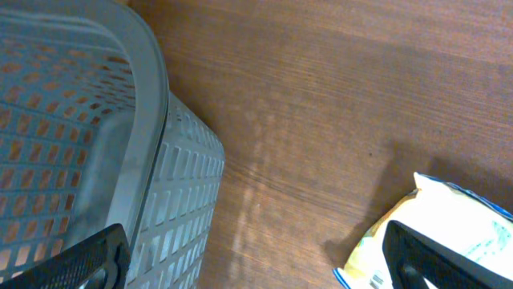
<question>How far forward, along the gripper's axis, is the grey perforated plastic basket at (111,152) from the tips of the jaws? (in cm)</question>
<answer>31.5 cm</answer>
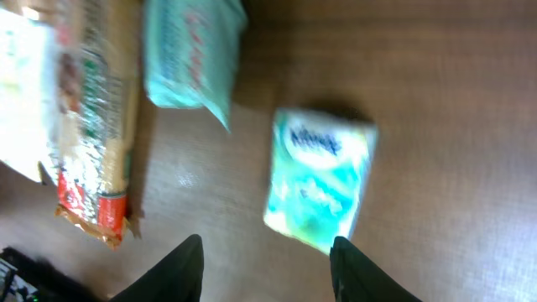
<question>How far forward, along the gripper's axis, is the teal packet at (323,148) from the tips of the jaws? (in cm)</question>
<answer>5.9 cm</answer>
